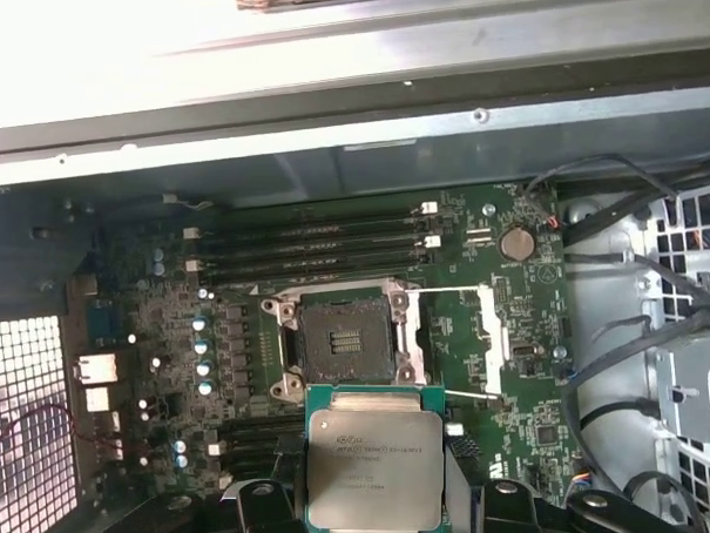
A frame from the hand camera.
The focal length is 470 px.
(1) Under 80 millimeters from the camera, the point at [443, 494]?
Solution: no
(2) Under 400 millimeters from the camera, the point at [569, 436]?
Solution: yes
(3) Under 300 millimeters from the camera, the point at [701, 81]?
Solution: yes
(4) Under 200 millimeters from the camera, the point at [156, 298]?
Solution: no
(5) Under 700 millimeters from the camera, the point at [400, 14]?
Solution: yes
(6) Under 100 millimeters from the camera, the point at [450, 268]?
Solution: no
